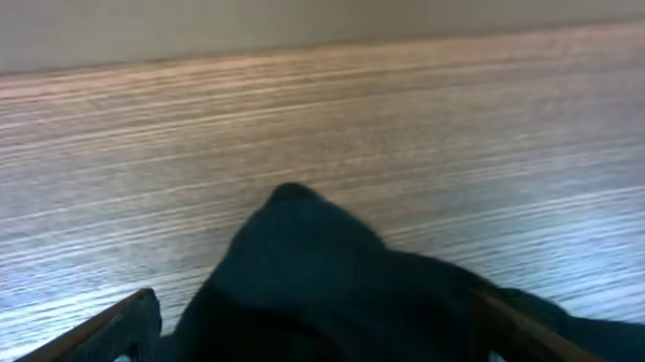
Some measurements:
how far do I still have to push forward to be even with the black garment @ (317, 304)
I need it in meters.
About 0.026 m.
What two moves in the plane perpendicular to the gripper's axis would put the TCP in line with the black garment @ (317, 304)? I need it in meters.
Right by 0.002 m, down by 0.025 m.
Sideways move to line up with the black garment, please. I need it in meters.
Right by 0.002 m.
